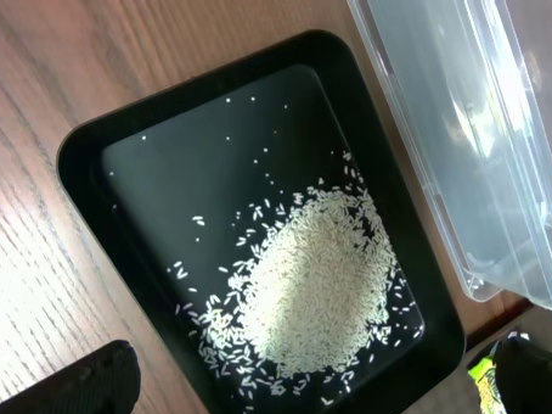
Q1. distance camera the black tray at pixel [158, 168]
(Unit: centimeters) A rough figure will do.
A1. 25 centimeters

Q2. If you want to line up with the black tray, is it a left or a right move?
A2. Left

